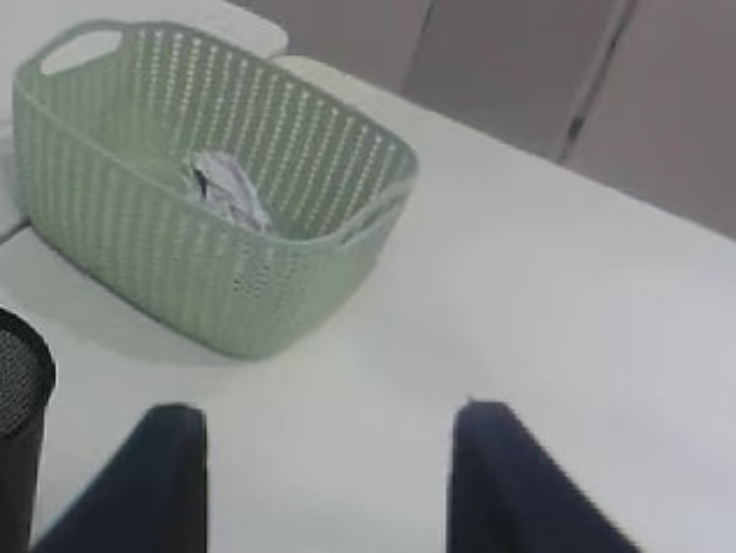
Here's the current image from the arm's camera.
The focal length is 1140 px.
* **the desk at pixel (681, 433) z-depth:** 26in.
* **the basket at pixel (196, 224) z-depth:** 22in.
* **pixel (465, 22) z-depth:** 78in.
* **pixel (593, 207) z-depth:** 32in.
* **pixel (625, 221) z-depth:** 32in.
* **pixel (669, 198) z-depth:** 75in.
